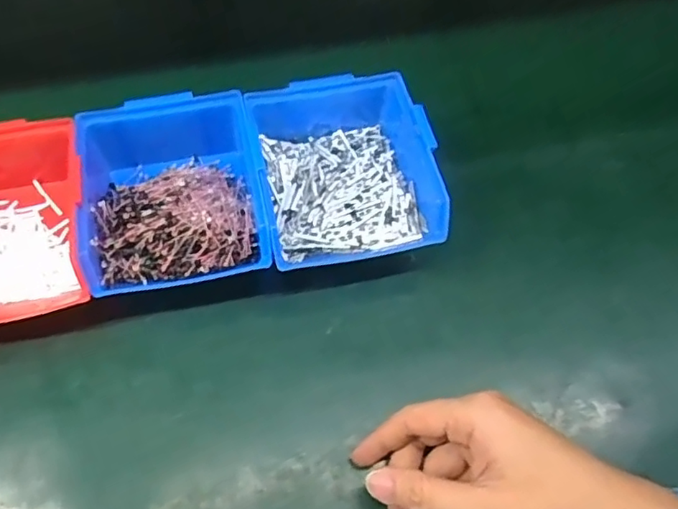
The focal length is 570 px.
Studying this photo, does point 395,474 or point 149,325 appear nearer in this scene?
point 395,474

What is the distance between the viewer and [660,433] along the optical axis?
394 mm

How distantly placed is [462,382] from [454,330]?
4.0cm

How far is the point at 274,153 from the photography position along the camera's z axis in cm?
44.6

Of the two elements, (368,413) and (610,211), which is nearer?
(368,413)

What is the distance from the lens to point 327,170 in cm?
44.2

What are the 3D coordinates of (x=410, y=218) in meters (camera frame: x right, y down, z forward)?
(0.052, -0.027, 0.425)

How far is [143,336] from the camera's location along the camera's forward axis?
0.387 meters

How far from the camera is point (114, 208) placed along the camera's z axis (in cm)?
39.0

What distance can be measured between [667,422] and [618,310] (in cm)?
8.7

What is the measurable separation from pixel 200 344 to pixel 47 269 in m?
0.126

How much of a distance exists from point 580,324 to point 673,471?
10.9cm

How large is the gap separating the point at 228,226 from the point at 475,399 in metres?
0.202

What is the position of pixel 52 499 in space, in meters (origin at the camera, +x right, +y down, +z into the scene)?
(-0.177, 0.151, 0.336)

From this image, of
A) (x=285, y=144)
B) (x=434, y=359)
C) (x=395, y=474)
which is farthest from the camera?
(x=285, y=144)

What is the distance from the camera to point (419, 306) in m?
0.423

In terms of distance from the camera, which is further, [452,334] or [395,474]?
[452,334]

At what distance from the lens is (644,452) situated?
15.05 inches

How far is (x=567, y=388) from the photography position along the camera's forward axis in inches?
16.01

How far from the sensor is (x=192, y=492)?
347mm

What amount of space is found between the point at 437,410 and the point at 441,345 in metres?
0.084

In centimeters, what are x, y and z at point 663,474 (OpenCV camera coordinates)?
(20.5, 13.9, 37.8)

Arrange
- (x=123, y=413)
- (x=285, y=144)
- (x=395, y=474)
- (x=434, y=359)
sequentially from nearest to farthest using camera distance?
(x=395, y=474)
(x=123, y=413)
(x=434, y=359)
(x=285, y=144)
